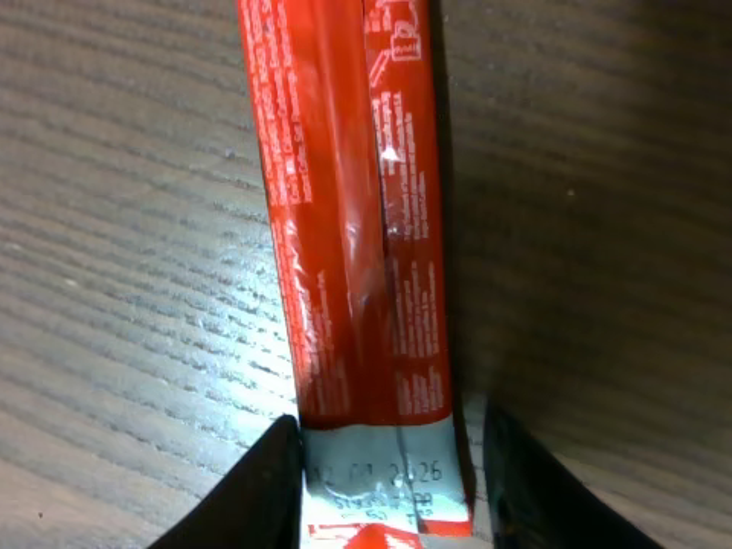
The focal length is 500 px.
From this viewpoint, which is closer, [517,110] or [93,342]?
[517,110]

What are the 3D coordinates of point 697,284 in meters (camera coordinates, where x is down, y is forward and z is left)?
(0.002, 0.083, -0.057)

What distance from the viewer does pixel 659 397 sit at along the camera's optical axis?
8.9 centimetres

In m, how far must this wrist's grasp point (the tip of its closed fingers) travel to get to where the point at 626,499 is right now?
0.050

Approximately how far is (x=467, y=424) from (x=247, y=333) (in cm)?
4.7

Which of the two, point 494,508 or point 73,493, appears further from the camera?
point 73,493

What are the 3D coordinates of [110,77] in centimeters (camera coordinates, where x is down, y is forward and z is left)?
(-3.6, 9.1, 4.7)

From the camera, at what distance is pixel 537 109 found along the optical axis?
8.0 centimetres

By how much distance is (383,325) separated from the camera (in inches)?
3.16

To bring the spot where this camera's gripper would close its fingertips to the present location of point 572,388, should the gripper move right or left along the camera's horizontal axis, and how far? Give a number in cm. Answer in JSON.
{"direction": "right", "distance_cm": 3.6}

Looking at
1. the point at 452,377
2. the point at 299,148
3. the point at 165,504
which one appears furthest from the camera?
the point at 165,504

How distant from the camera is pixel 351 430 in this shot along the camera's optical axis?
8.5 cm

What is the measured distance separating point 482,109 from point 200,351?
7.2 cm

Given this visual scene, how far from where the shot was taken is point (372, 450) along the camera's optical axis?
0.086 m

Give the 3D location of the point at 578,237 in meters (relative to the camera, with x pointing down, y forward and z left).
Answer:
(-0.006, 0.084, -0.037)

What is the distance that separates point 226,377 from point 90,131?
54 mm

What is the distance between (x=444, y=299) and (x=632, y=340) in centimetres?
3.6

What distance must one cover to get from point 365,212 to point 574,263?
0.039 metres

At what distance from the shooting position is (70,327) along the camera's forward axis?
0.350 ft

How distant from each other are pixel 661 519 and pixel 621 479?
1.2 centimetres

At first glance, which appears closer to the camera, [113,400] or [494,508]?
[494,508]

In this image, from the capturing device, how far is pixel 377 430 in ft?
0.278

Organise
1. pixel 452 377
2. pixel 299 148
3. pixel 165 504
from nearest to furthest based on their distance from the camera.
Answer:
pixel 299 148 → pixel 452 377 → pixel 165 504

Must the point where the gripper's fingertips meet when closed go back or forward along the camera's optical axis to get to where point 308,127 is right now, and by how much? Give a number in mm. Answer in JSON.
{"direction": "back", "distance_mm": 21}

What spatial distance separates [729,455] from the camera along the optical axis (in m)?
0.090

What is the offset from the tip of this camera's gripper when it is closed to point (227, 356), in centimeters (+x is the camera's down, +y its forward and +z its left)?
(-1.8, 0.7, 3.1)

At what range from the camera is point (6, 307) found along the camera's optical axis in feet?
0.354
